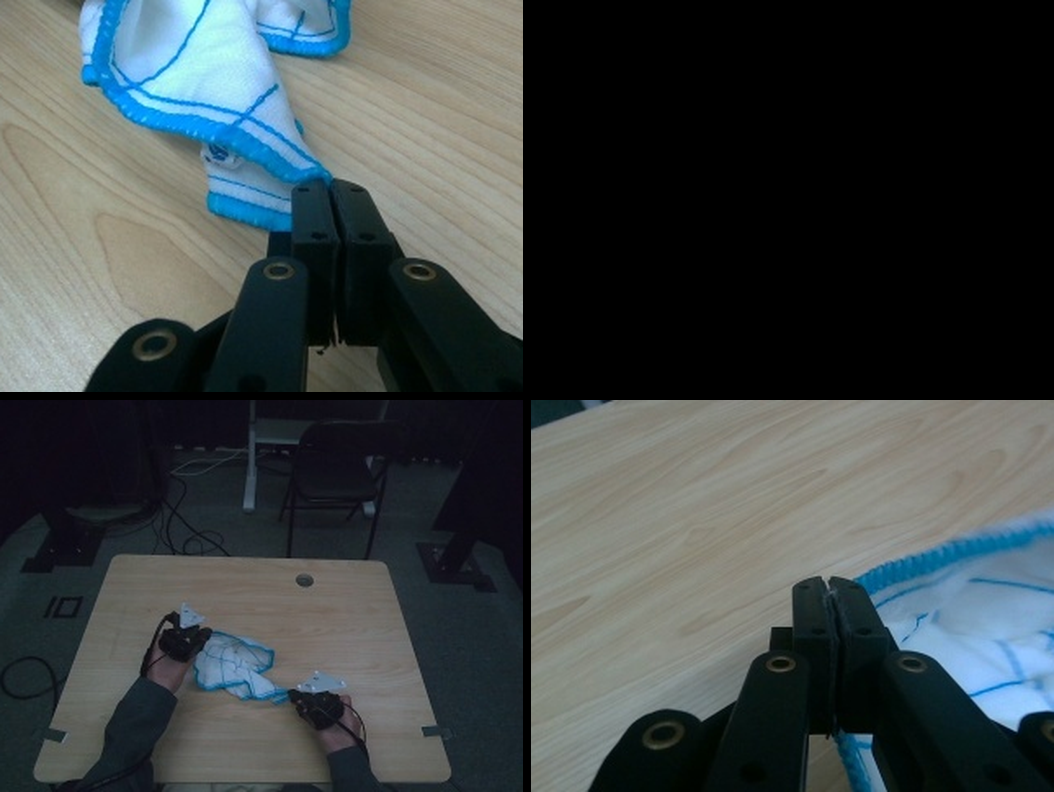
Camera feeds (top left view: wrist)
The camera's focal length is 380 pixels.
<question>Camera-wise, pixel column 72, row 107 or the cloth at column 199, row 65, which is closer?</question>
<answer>the cloth at column 199, row 65</answer>
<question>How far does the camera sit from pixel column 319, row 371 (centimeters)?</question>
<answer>10.2 centimeters</answer>
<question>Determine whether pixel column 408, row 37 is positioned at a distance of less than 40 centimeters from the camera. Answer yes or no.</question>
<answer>yes</answer>
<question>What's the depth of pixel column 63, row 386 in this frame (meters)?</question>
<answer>0.105 meters</answer>
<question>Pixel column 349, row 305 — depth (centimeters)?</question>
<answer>7.6 centimeters</answer>
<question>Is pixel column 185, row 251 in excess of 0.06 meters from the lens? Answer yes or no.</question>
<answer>yes</answer>
